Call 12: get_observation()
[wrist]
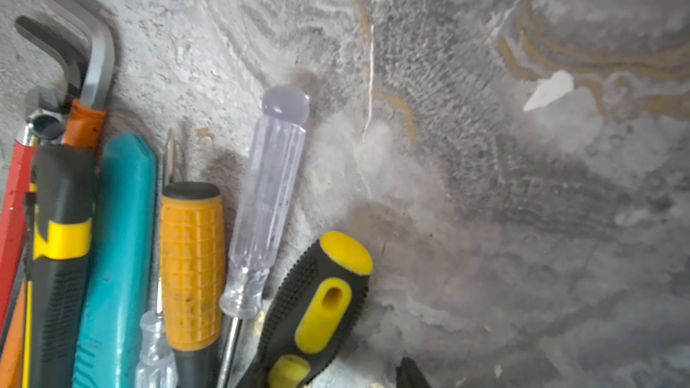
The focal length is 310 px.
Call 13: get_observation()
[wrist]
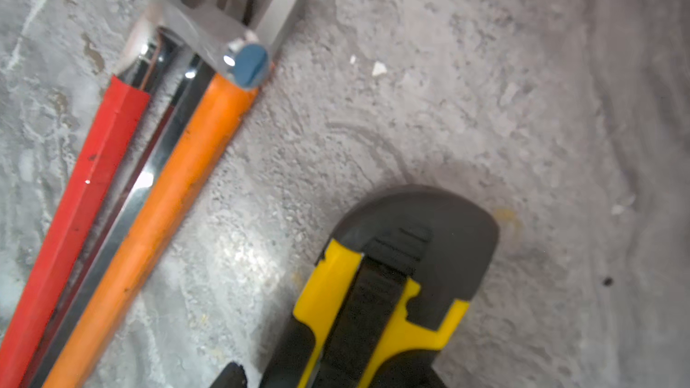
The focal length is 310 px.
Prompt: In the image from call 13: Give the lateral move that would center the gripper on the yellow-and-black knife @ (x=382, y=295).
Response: right 1.5cm

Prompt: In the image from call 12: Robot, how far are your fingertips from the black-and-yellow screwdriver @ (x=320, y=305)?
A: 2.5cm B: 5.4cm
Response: A

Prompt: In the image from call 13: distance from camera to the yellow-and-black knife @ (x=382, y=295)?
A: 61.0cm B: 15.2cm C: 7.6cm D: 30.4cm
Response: C

